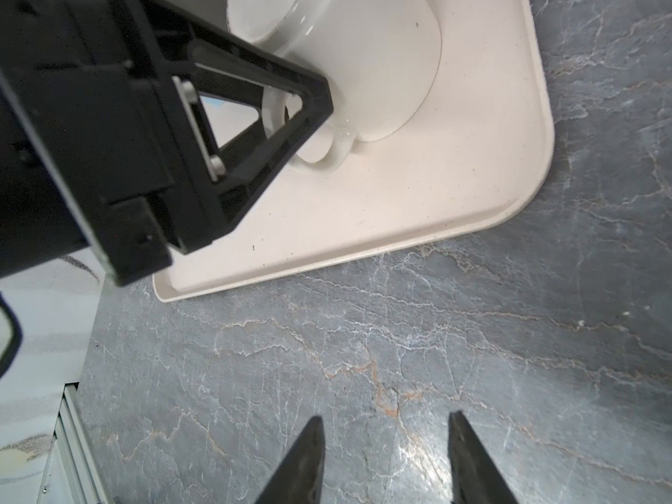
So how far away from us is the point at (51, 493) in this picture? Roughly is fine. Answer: From where the picture was taken, the point at (51, 493) is about 54 cm away.
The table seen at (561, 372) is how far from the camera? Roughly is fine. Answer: Measured from the camera, the table seen at (561, 372) is 12 cm away.
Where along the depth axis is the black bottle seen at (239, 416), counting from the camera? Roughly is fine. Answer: I can't spot any black bottle.
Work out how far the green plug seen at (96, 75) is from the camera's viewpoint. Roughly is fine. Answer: I'd need a view that shows the green plug, and this one doesn't.
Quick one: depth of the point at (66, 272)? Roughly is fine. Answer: From the viewpoint of this photo, the point at (66, 272) is 54 cm away.
